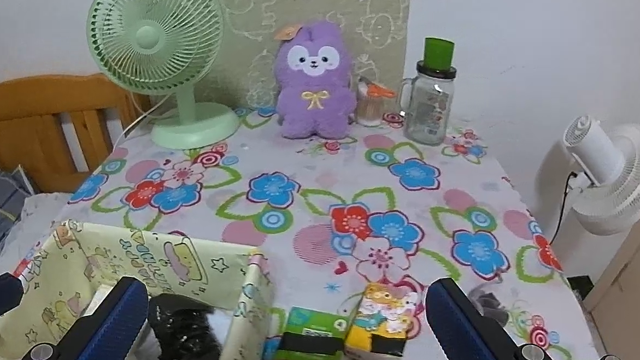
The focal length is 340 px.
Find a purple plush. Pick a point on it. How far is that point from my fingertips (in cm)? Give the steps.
Where the fingertips would meet: pixel (288, 277), depth ≈ 12.9 cm
Purple plush: pixel (316, 83), depth ≈ 56.2 cm
Ahead = object depth - fingertip depth = 56.2 - 12.9 = 43.3 cm
Right of the fingertips ≈ 5.3 cm
Down from the fingertips ≈ -21.1 cm
Distance = sqrt(ahead^2 + right^2 + down^2) = sqrt(43.3^2 + 5.3^2 + (-21.1)^2) = 48.5 cm
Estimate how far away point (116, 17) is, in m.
0.41
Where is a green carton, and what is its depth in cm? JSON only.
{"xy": [313, 346], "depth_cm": 25.6}
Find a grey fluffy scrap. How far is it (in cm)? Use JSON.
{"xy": [488, 302], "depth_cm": 26.5}
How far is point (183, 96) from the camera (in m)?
0.59
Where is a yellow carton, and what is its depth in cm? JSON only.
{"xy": [379, 324], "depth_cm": 27.1}
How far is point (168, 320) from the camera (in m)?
0.25
